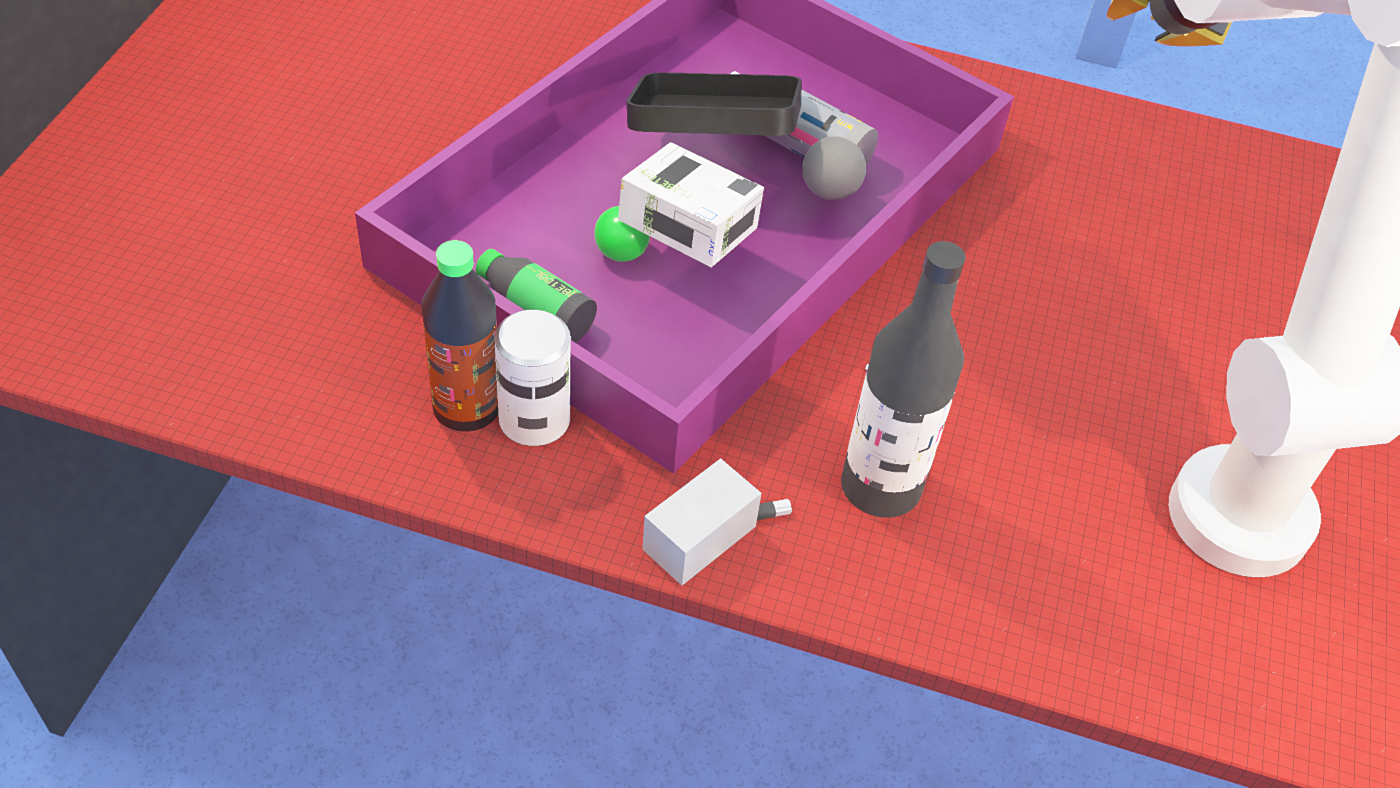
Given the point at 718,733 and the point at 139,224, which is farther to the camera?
the point at 718,733

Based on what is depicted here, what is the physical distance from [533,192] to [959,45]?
1.766 meters

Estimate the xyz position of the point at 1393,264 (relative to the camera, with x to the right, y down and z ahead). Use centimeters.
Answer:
(52.1, -9.7, 111.6)

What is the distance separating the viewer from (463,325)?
1269mm

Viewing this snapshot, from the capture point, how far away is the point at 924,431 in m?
1.256

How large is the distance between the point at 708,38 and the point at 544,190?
12.96 inches

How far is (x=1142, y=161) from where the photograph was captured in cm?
169.1

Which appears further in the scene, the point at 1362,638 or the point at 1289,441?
the point at 1362,638

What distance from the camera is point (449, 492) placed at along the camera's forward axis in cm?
133.5

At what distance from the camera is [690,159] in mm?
1483

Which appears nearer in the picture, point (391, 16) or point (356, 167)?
point (356, 167)

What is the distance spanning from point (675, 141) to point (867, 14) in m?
1.639

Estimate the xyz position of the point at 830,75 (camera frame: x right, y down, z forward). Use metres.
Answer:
(0.153, -0.374, 1.745)

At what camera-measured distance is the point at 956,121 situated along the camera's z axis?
168.6cm

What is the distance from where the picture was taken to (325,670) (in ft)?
6.874

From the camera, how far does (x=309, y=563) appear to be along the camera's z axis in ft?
7.231

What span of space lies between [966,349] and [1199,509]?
0.280 metres

